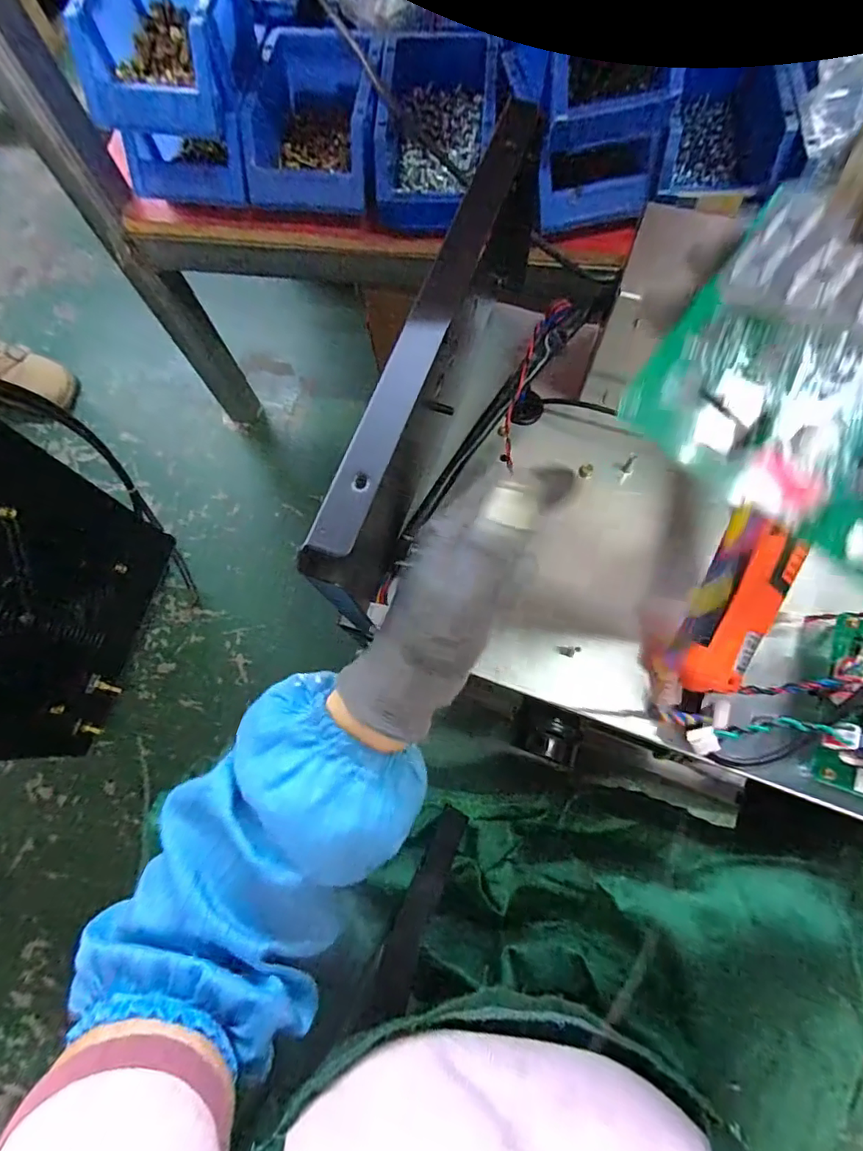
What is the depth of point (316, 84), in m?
0.451
